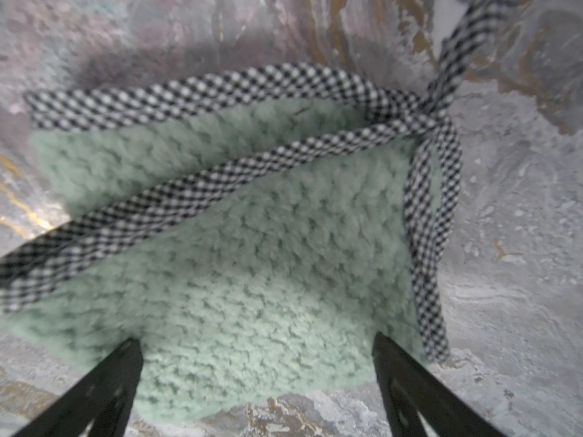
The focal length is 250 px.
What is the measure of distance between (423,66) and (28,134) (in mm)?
131

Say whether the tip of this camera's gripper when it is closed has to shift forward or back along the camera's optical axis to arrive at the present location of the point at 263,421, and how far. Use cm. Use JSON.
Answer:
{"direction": "forward", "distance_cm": 5.4}

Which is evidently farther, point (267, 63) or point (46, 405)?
point (46, 405)

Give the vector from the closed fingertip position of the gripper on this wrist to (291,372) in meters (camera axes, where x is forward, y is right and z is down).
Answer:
(0.013, 0.012, 0.013)

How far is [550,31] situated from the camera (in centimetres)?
9.4

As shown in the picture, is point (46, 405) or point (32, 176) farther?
point (46, 405)

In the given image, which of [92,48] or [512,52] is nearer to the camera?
[92,48]

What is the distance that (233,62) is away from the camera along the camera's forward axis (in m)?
0.073

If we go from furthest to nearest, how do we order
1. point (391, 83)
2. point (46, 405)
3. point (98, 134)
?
point (46, 405), point (391, 83), point (98, 134)

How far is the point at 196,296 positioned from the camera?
0.084 m

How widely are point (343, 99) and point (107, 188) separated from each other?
2.83 inches

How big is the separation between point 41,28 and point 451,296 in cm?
18.9

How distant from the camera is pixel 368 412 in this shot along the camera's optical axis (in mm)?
166

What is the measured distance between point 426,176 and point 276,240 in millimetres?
51

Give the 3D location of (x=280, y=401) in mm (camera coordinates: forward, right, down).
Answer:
(144, -8, 99)

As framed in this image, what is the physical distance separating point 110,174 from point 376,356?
0.113m

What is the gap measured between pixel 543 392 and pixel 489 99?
20.1cm

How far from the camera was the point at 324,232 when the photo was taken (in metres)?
0.083

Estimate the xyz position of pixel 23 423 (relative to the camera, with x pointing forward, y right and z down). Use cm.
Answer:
(11.2, -14.1, 10.1)

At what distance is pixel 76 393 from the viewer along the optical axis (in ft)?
0.189

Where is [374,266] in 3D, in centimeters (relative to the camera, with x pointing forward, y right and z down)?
(9.0, 2.8, 1.5)

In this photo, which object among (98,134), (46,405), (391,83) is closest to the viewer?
(98,134)

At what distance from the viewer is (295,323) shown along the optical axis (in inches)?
3.88

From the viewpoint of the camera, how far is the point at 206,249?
0.079m

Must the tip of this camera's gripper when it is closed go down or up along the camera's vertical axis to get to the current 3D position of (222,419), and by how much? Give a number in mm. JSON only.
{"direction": "down", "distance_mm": 61}

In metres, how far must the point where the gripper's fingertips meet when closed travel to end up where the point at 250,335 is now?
0.007

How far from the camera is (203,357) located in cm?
9.6
